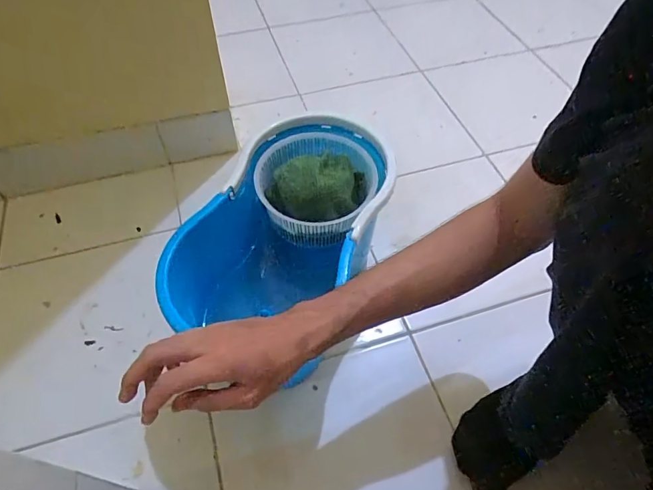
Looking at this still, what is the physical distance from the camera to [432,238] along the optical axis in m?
0.460

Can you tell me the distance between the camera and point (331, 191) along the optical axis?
608mm

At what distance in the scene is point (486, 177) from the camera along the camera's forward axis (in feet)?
2.880

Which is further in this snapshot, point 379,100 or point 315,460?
point 379,100

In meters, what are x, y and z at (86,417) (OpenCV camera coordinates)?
(-0.322, 0.231, 0.590)

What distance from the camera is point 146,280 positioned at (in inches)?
26.66

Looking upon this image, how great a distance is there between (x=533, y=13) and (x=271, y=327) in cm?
162.1

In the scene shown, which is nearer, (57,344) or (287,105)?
(57,344)

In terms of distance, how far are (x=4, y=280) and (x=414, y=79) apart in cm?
88.6

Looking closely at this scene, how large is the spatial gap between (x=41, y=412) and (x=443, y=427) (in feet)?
1.730

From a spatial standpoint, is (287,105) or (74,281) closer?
(74,281)

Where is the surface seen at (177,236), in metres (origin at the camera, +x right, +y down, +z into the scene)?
(-0.169, -0.010, 0.495)

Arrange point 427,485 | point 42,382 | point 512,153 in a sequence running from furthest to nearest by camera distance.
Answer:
point 512,153 > point 42,382 > point 427,485

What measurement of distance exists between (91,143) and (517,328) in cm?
74.7

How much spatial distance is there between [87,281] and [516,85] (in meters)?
1.063

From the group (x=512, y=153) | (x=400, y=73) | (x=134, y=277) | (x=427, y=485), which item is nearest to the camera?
(x=427, y=485)

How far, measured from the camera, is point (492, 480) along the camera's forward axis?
51.1cm

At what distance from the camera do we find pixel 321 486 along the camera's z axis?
1.763 feet

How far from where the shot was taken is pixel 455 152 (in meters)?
0.992

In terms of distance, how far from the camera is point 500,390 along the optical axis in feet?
1.948

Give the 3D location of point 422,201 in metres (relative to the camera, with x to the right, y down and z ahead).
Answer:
(0.187, -0.086, 0.857)

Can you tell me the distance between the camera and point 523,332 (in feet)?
2.071

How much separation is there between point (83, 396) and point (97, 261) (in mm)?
213
